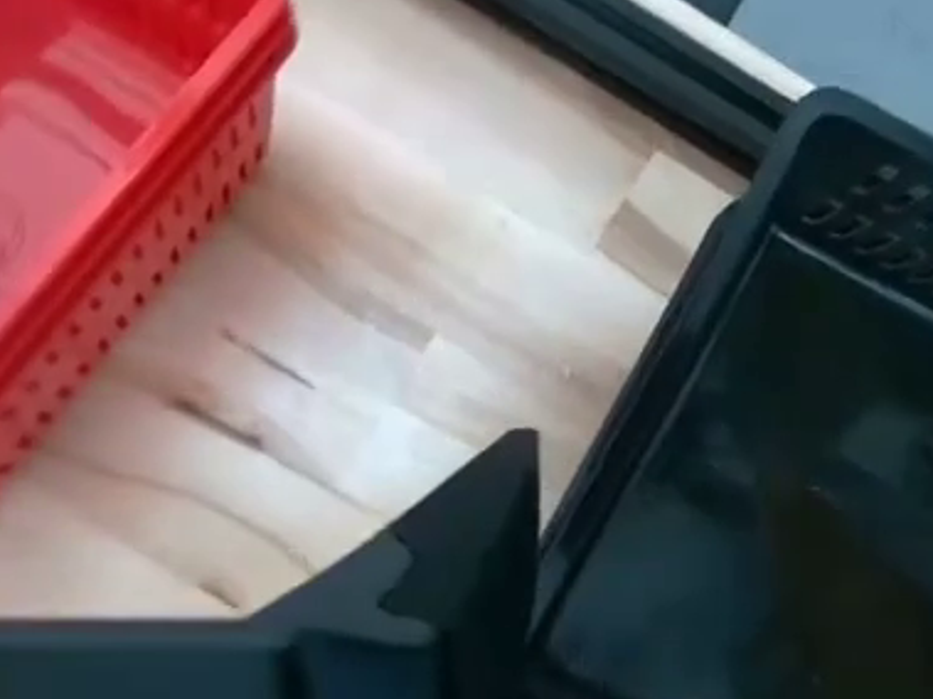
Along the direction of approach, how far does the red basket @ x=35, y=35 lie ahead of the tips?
5.2 inches.

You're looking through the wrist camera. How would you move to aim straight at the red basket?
Left: 6.2 inches, then up: 2.2 inches.

